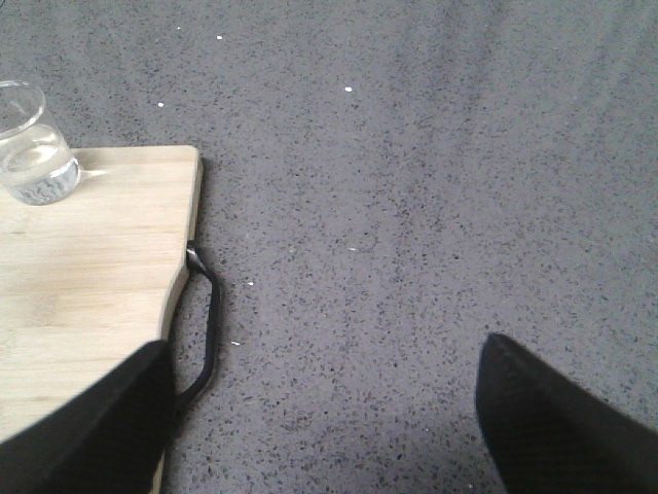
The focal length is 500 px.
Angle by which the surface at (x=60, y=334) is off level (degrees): 0
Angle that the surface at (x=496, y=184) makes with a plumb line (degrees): 90
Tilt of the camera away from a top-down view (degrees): 35
